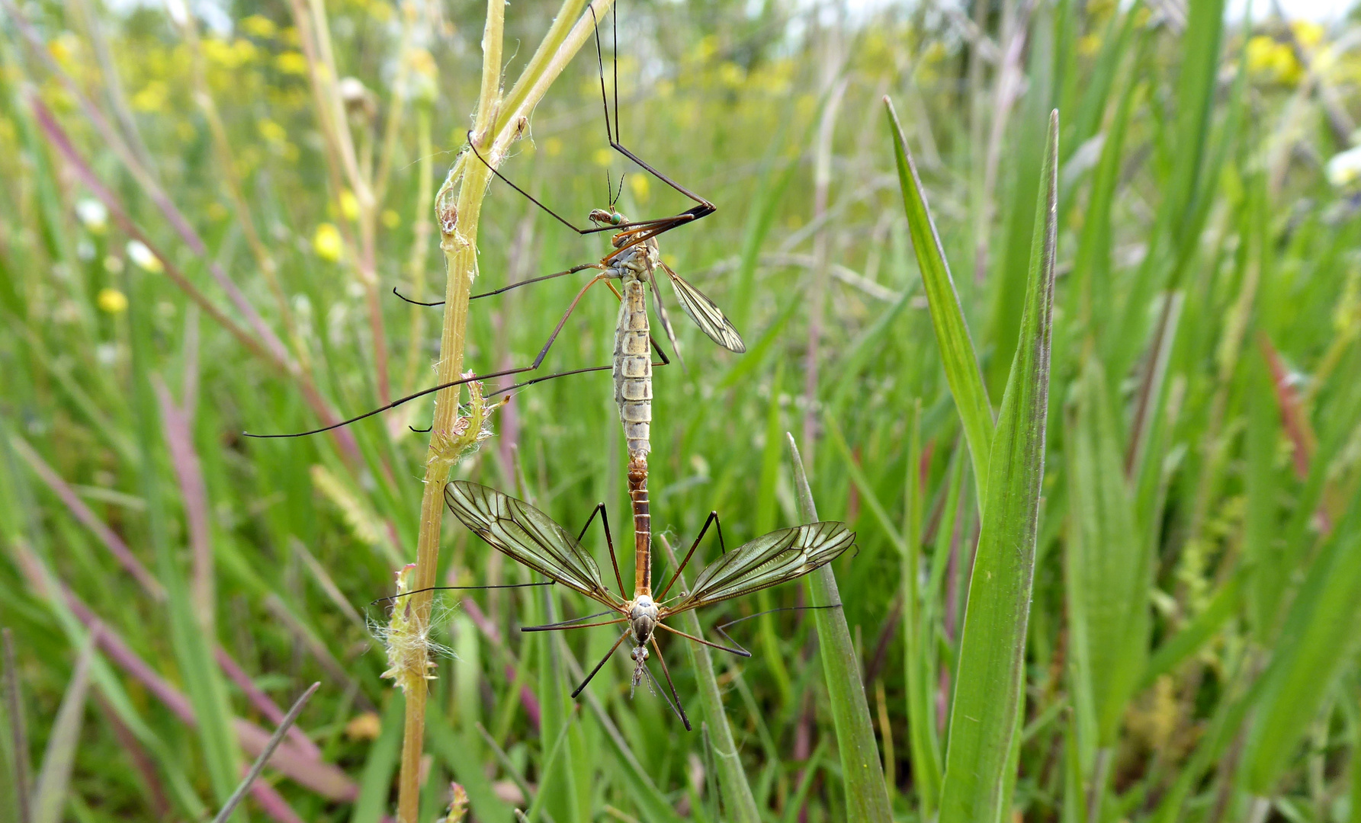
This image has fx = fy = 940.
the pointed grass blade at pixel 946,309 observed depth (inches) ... 4.0
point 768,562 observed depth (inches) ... 4.3
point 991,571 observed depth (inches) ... 3.8
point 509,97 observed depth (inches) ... 3.6
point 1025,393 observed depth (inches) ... 3.6
